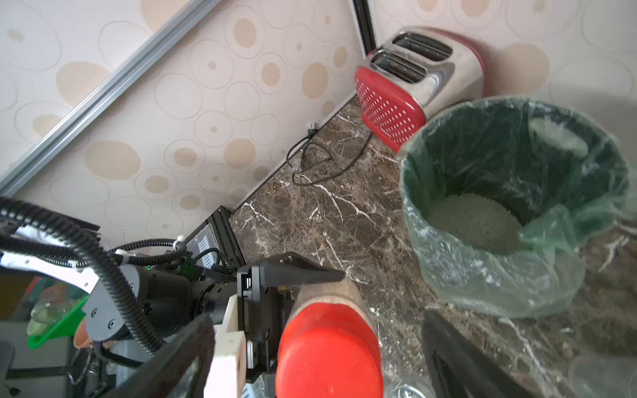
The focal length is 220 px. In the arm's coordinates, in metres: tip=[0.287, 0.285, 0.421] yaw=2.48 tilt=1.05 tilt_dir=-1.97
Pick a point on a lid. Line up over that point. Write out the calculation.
Lid: at (327, 352)
Spot straight below the gripper: (354, 329)
Error right in the image ≈ -0.013 m
Error up in the image ≈ -0.010 m
Image right, in the arm's axes = (cos(yaw), sin(yaw)) = (cos(2.48), sin(2.48)) = (-0.789, 0.614)
Image up, in the arm's axes = (-sin(yaw), cos(yaw)) = (-0.614, -0.789)
Move = error right * image right + error up * image up = -0.013 * (-0.789, 0.614) + (-0.010) * (-0.614, -0.789) = (0.016, 0.000) m
New position = tip + move = (0.287, 0.285) + (0.016, 0.000) = (0.303, 0.285) m
Length of the move = sqrt(0.016^2 + 0.000^2) = 0.016 m
Lined up to begin with (within 0.02 m)? 0.016 < 0.02, so yes
